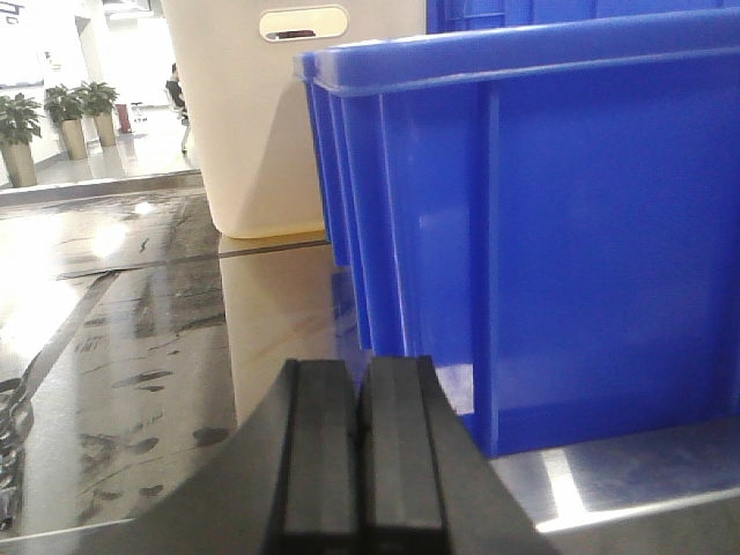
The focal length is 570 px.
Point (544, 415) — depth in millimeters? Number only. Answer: 235
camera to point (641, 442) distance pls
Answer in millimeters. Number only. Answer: 239
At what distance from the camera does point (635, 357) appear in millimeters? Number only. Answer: 229
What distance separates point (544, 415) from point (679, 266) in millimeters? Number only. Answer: 79
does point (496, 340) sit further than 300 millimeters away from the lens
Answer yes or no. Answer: No
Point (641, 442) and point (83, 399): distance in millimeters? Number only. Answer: 278
